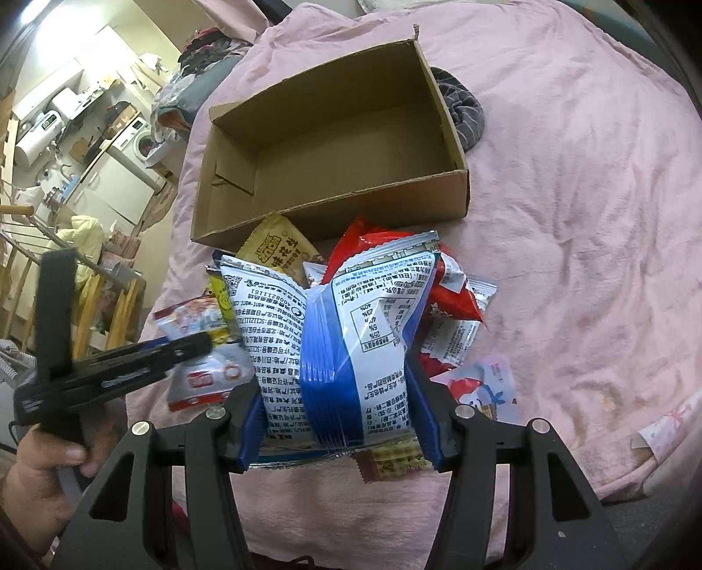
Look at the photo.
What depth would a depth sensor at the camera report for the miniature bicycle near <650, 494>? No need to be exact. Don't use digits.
not in the image

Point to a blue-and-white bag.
<334, 325>

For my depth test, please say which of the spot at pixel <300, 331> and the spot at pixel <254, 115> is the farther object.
the spot at pixel <254, 115>

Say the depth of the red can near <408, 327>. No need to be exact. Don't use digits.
not found

